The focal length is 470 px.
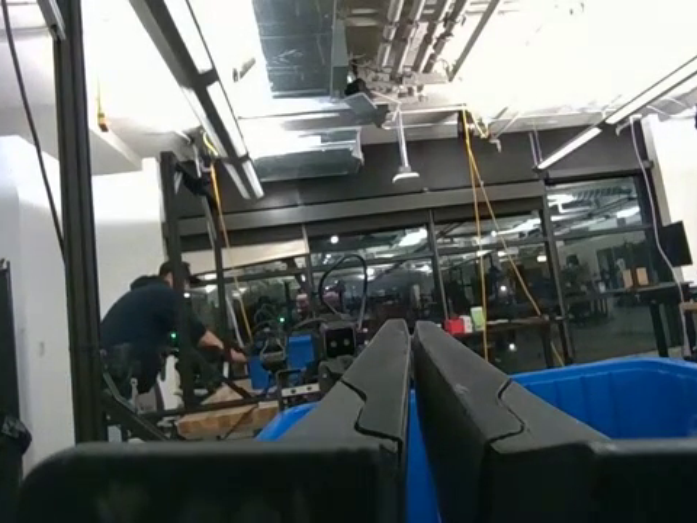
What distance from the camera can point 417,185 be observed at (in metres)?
5.167

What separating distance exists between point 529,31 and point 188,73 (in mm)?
2480

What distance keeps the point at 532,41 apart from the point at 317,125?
5.957ft

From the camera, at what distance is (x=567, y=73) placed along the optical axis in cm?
394.0

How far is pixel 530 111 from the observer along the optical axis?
14.755 feet

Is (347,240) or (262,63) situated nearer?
(262,63)

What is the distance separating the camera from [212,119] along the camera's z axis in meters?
2.927

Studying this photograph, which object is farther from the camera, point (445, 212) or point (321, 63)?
point (445, 212)

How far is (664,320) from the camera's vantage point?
4.124 metres

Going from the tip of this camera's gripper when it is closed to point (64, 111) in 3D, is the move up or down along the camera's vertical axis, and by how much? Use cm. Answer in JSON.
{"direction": "up", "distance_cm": 26.0}

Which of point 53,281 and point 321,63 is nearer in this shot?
point 321,63

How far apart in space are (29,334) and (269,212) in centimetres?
242.9

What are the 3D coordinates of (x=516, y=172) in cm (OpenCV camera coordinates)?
(185.9, -98.8, 514.0)

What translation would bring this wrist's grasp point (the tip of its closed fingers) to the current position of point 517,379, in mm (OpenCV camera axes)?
(179, 119, 430)

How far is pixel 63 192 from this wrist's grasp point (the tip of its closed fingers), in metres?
0.819

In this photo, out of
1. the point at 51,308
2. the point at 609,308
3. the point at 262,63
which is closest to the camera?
the point at 262,63

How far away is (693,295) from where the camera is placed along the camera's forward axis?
11.838 feet

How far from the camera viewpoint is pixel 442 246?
201.93 inches

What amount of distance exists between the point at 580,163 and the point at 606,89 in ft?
3.562

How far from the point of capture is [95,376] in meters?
0.750

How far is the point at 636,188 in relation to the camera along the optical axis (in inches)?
198.28

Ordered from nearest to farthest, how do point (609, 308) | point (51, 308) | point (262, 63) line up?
point (262, 63)
point (51, 308)
point (609, 308)

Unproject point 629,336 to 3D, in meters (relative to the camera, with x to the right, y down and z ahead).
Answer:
(2.984, 0.794, 4.847)

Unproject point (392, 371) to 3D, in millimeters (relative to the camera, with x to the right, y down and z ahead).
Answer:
(8, 18, 80)

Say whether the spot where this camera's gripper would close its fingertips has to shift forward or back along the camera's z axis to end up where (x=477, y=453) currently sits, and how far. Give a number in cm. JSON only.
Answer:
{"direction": "back", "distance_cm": 4.8}

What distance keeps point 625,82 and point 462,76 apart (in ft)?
4.628

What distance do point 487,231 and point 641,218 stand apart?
5.426 feet
